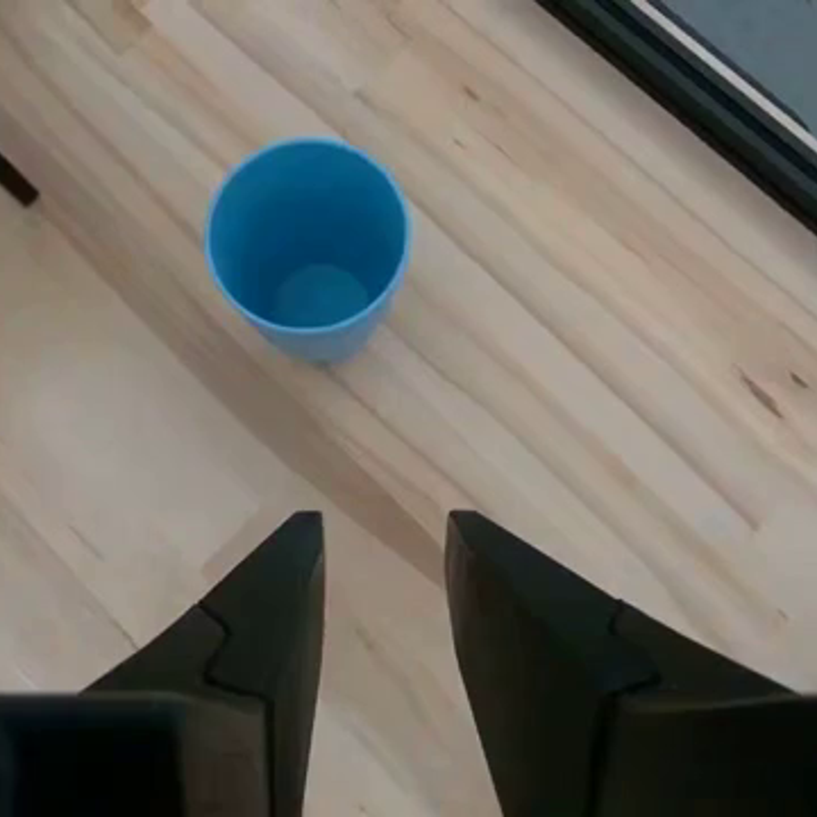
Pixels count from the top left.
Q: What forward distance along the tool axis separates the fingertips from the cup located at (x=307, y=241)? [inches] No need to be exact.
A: 11 in along the approach axis.
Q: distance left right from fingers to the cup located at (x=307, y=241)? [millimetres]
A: From here, 19 mm left.
